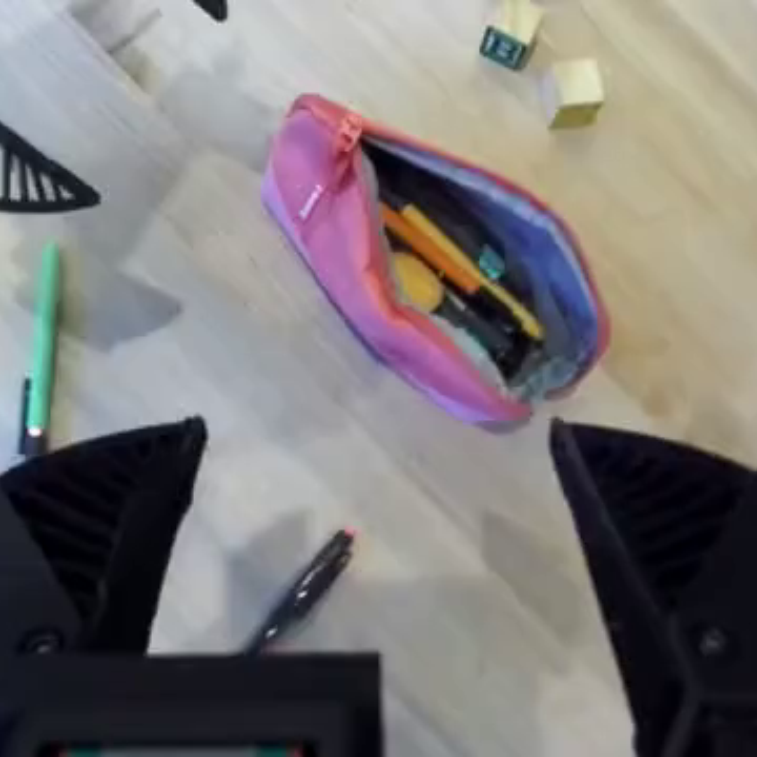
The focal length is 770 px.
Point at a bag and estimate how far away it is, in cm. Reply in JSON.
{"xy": [484, 377], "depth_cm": 39.1}
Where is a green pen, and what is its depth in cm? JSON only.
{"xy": [51, 266], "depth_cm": 45.6}
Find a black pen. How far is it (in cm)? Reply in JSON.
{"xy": [312, 585], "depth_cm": 43.3}
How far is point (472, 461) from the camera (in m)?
0.463
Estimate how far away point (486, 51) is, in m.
0.512
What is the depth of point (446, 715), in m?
0.434
